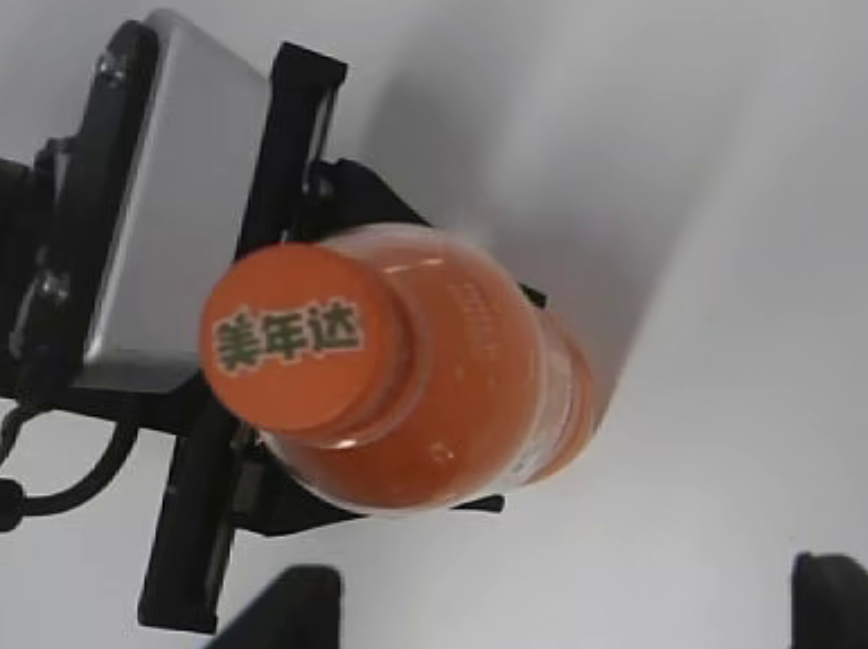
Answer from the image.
the cap physical width:
0.030 m
the bottle camera range:
0.167 m
the cap distance from viewpoint:
0.165 m
